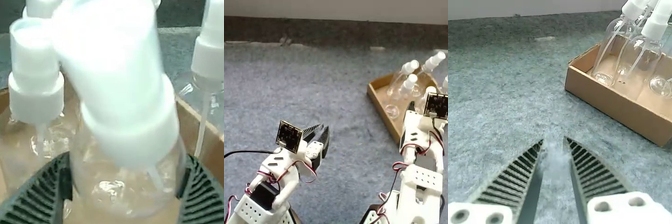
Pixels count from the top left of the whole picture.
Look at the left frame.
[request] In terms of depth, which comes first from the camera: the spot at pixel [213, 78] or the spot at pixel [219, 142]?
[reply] The spot at pixel [213, 78].
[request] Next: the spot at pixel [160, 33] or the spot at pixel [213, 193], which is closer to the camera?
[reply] The spot at pixel [213, 193].
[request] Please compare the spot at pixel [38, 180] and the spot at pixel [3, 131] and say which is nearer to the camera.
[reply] The spot at pixel [38, 180].
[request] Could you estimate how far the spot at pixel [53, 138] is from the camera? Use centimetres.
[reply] Approximately 14.2 centimeters.
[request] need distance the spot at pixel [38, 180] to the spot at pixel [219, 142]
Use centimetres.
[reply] Approximately 14.7 centimeters.
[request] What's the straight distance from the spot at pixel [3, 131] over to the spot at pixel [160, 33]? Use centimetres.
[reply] Approximately 26.0 centimeters.
